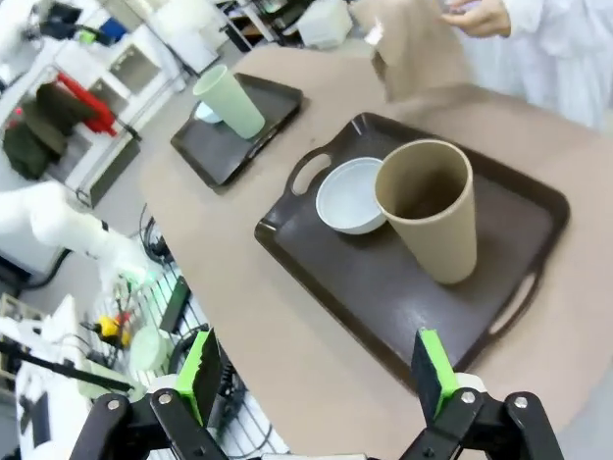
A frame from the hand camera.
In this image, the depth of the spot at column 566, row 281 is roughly 0.318 m.
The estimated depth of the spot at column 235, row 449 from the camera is 0.570 m.
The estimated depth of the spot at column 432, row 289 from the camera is 0.397 m.
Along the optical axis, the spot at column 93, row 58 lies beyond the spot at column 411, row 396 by 2.650 m.
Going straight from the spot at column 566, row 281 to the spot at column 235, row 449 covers 0.605 m.
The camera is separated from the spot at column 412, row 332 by 0.385 m.
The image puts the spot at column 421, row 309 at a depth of 0.393 m.
